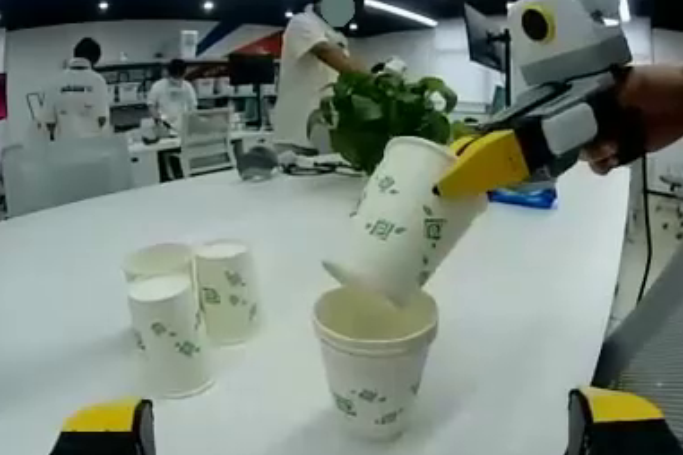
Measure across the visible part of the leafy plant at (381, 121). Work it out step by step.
True size ≈ 31.9 cm
Opposite edges: (319, 121), (449, 121)
Size in pixels = 449 - 319 = 130 px
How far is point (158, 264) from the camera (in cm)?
30.0
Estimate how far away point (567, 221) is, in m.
0.688
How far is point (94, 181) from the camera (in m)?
0.951
